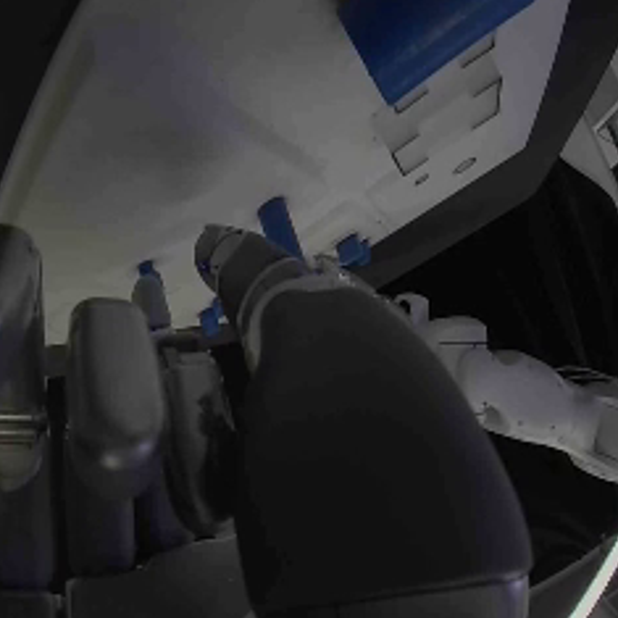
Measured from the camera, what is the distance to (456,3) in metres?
0.086

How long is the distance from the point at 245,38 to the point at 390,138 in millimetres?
97

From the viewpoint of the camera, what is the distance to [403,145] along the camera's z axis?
0.178 m

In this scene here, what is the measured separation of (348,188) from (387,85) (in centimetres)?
14.1

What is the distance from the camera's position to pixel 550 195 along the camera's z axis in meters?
1.201

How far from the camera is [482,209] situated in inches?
21.41

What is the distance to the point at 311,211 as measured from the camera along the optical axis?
25.1cm

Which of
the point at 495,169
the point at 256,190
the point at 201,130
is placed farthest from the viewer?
the point at 495,169

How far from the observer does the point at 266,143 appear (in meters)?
0.144

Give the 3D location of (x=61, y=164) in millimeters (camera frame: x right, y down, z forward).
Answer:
(-75, -37, 88)

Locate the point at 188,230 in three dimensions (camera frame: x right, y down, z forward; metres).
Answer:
(-0.059, -0.032, 0.165)

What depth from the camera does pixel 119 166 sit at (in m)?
0.105

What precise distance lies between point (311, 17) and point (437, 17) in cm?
4.3

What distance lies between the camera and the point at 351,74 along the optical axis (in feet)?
0.472

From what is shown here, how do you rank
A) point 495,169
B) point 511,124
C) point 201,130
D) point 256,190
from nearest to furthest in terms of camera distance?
point 201,130 → point 256,190 → point 511,124 → point 495,169

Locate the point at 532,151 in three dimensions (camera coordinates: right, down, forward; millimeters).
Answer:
(279, -153, 380)

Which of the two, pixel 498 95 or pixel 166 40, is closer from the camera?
pixel 166 40

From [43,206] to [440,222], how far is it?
489 mm

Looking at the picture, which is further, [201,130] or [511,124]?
[511,124]

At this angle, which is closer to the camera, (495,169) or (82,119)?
(82,119)

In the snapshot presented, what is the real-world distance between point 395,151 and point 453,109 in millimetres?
36

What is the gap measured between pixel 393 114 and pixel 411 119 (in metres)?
0.010

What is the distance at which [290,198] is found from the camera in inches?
7.48
